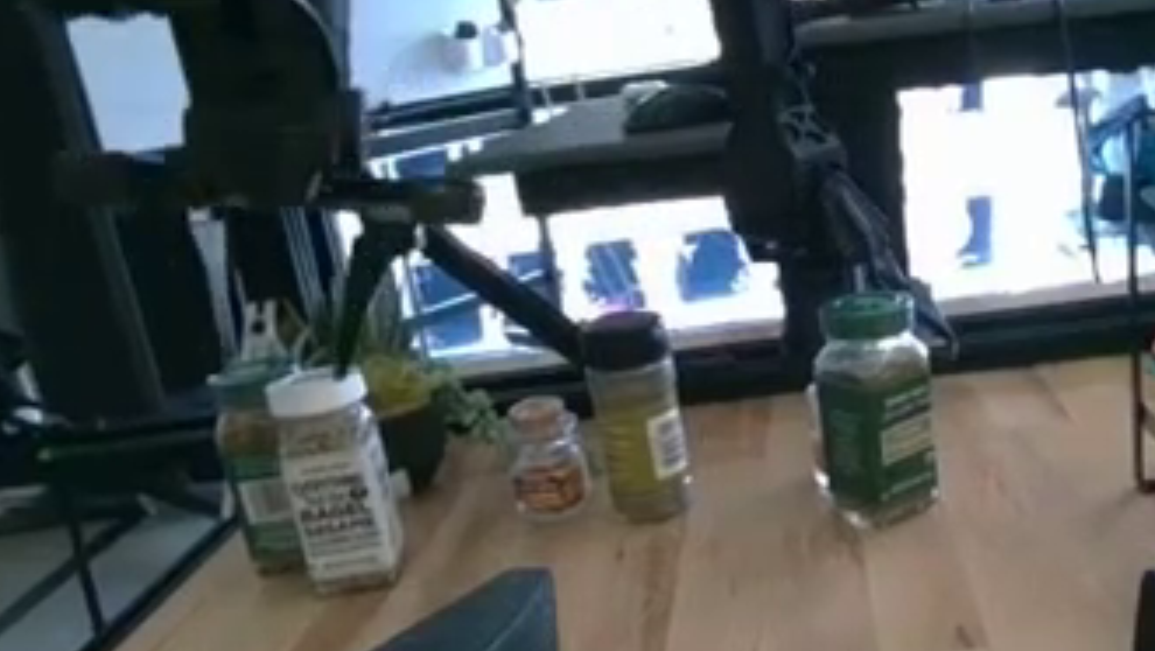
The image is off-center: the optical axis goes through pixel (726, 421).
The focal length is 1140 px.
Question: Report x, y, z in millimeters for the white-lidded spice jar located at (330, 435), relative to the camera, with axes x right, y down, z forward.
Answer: (-199, 6, 545)

